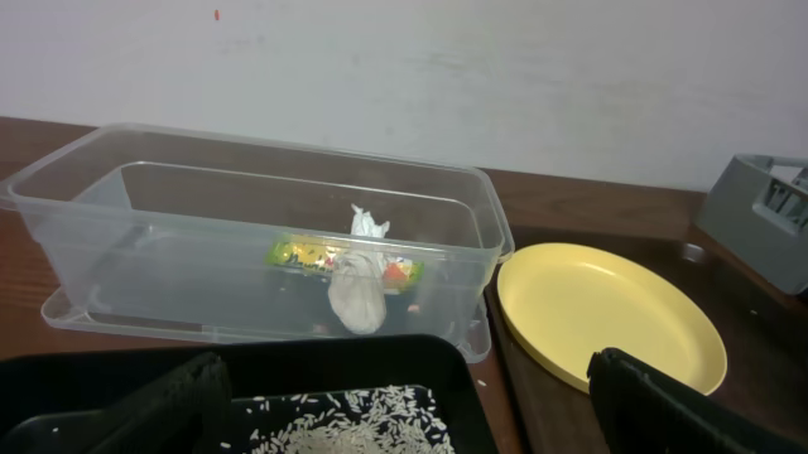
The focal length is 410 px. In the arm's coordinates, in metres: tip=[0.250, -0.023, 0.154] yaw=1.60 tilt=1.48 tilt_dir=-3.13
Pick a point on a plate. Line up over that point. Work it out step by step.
Plate: at (587, 303)
Where the gripper would land: below the picture
Gap right in the picture ≈ 0.194 m
Gap up in the picture ≈ 0.220 m
Picture right, in the arm's axes = (cos(yaw), sin(yaw)) = (cos(1.60), sin(1.60)) = (-0.029, 1.000)
Picture up, in the arm's axes = (-sin(yaw), cos(yaw)) = (-1.000, -0.029)
Move = gap right * picture right + gap up * picture up = 0.194 * (-0.029, 1.000) + 0.220 * (-1.000, -0.029) = (-0.226, 0.188) m
Target = tip + move = (0.250, -0.023) + (-0.226, 0.188) = (0.024, 0.165) m
Length of the move = sqrt((-0.226)^2 + 0.188^2) = 0.294 m
Lined up before moving (within 0.02 m)? 0.294 >= 0.02, so no
